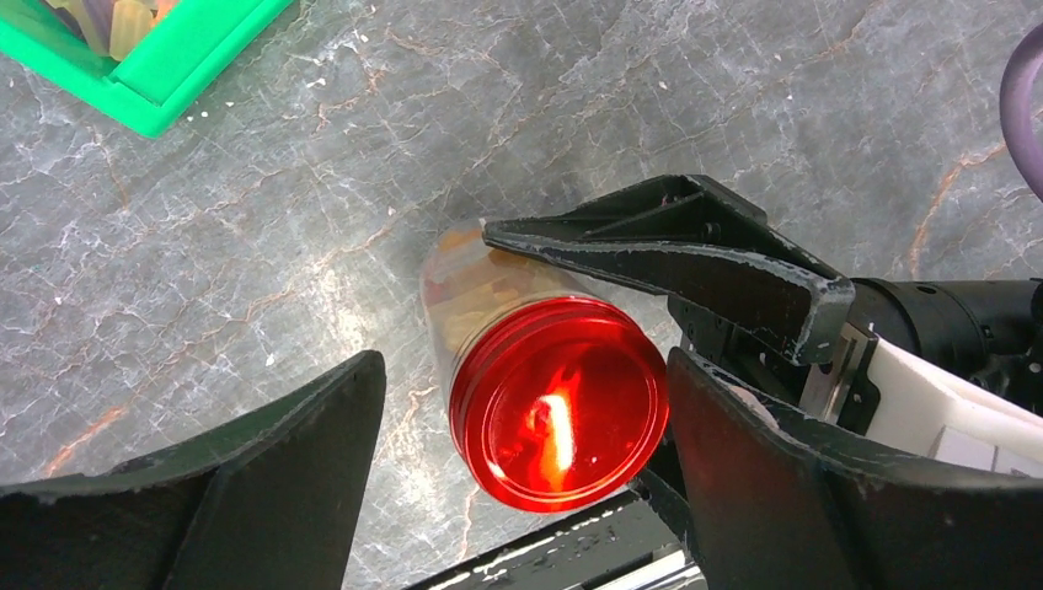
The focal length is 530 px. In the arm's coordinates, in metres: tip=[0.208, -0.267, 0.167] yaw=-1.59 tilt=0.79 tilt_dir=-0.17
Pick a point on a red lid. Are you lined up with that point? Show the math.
Red lid: at (559, 411)
Spot straight below the gripper: (522, 363)
Gap right in the picture ~ 0.009 m
Gap up in the picture ~ -0.013 m
Picture right, in the arm's axes = (cos(yaw), sin(yaw)) = (cos(-1.59), sin(-1.59)) = (-0.019, -1.000)
Picture up, in the arm's axes = (-sin(yaw), cos(yaw)) = (1.000, -0.019)
Move = gap right * picture right + gap up * picture up = 0.009 * (-0.019, -1.000) + (-0.013) * (1.000, -0.019) = (-0.013, -0.009) m
Target = tip + move = (0.208, -0.267) + (-0.013, -0.009) = (0.195, -0.276) m
Length of the move = sqrt((-0.013)**2 + (-0.009)**2) = 0.016 m
Lined up (within 0.02 m)? 0.016 < 0.02, so yes
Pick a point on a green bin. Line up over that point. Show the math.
Green bin: at (143, 91)
Spot straight below the gripper: (522, 363)
Gap right in the picture ~ -0.150 m
Gap up in the picture ~ 0.100 m
Picture right, in the arm's axes = (cos(yaw), sin(yaw)) = (cos(-1.59), sin(-1.59)) = (-0.019, -1.000)
Picture up, in the arm's axes = (-sin(yaw), cos(yaw)) = (1.000, -0.019)
Move = gap right * picture right + gap up * picture up = -0.150 * (-0.019, -1.000) + 0.100 * (1.000, -0.019) = (0.103, 0.148) m
Target = tip + move = (0.208, -0.267) + (0.103, 0.148) = (0.311, -0.119) m
Length of the move = sqrt(0.103**2 + 0.148**2) = 0.180 m
Lined up already (within 0.02 m)? 0.180 >= 0.02, so no
